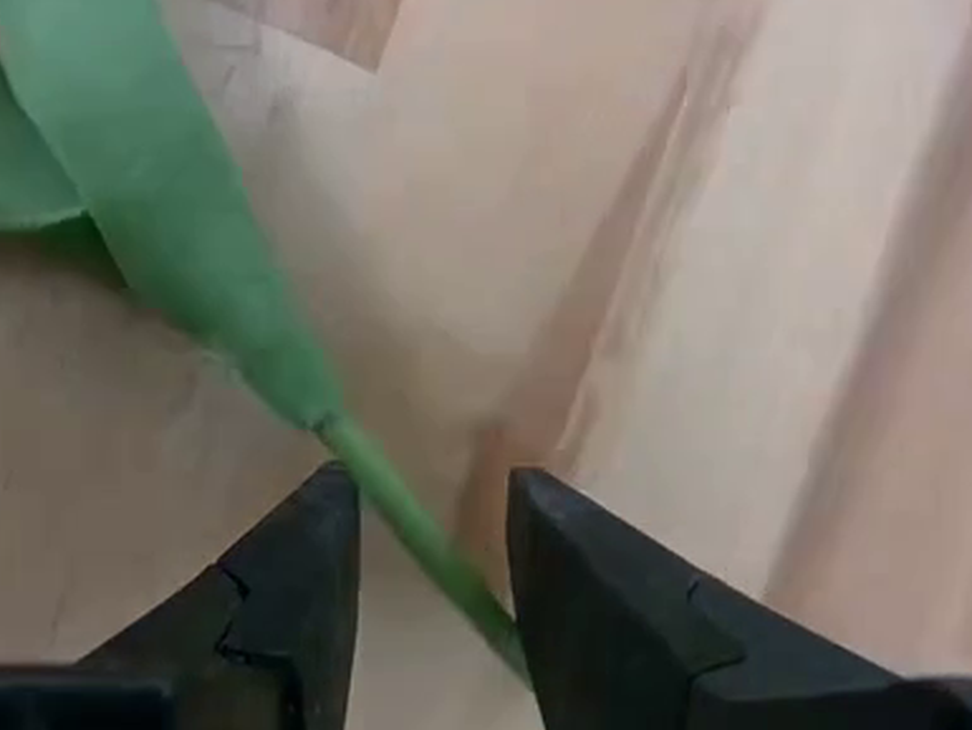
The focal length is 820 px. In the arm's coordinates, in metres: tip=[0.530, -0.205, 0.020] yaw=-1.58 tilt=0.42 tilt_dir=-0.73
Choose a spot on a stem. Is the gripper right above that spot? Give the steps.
Stem: pixel (349, 443)
Where the gripper would land: (432, 501)
Gap right in the image ~ -0.012 m
Gap up in the image ~ 0.009 m
Image right, in the arm's axes = (cos(yaw), sin(yaw)) = (cos(-1.58), sin(-1.58)) = (-0.009, -1.000)
Image up, in the arm's axes = (-sin(yaw), cos(yaw)) = (1.000, -0.009)
Move = gap right * image right + gap up * image up = -0.012 * (-0.009, -1.000) + 0.009 * (1.000, -0.009) = (0.009, 0.012) m
Target = tip + move = (0.530, -0.205) + (0.009, 0.012) = (0.539, -0.193) m
Length of the move = sqrt(0.009**2 + 0.012**2) = 0.015 m
Lined up (within 0.02 m)? 0.015 < 0.02, so yes
